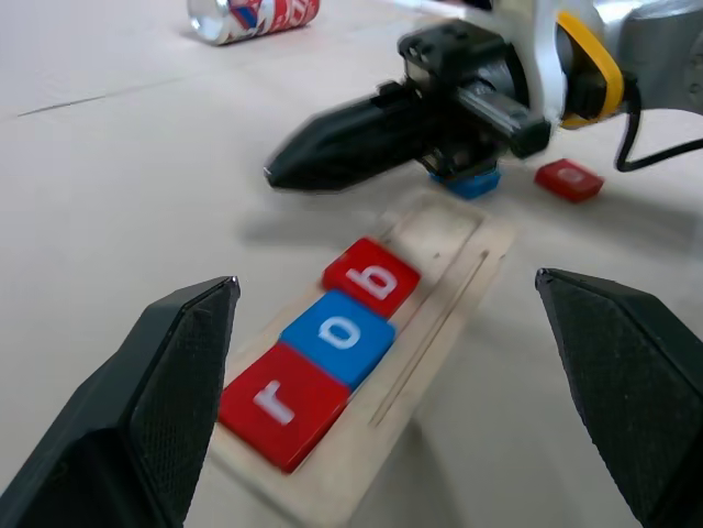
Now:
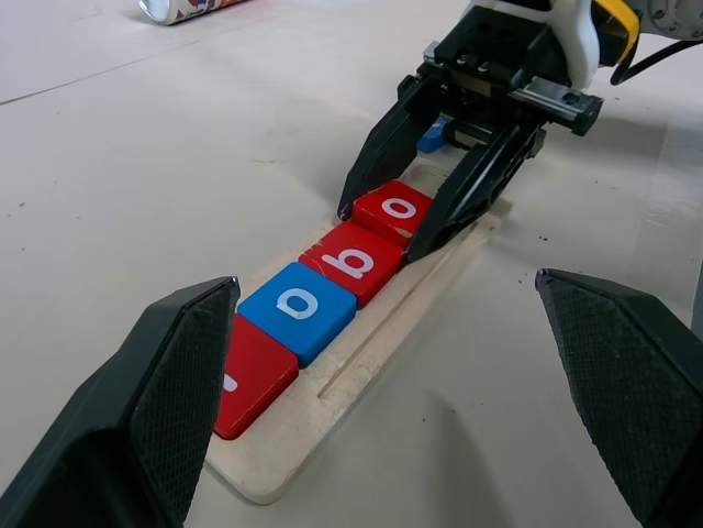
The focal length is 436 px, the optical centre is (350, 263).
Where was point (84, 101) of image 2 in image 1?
[133, 111]
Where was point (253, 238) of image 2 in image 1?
[293, 264]
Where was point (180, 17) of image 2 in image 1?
[230, 38]
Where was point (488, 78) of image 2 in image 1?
moved
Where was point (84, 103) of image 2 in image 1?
[133, 113]
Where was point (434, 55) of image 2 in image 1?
moved
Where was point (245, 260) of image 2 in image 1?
[284, 285]
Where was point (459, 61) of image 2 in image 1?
moved
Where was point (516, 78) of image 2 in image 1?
moved
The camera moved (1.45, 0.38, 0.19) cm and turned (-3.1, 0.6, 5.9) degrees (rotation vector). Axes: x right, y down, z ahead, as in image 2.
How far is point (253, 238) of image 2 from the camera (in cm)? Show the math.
Same point in image 1: (293, 264)
Lens distortion: small
Without the rotation = (293, 264) rotated by (3.1, -0.6, -5.9) degrees = (287, 247)
Parallax in x = 287 - 253 = 34 px
Pixels from centre = 287 - 350 = -63 px
Depth = (focal length * move right - pixels from centre * move ahead) / parallax = (436 * 1.45 - (-63) * 0.19) / 34 = (632.2 - (-11.97)) / 34 = 644.17 / 34 = 18.9 cm
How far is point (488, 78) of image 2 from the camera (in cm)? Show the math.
Same point in image 1: it moved, so can't triangulate
Depth ≈ 16.6 cm
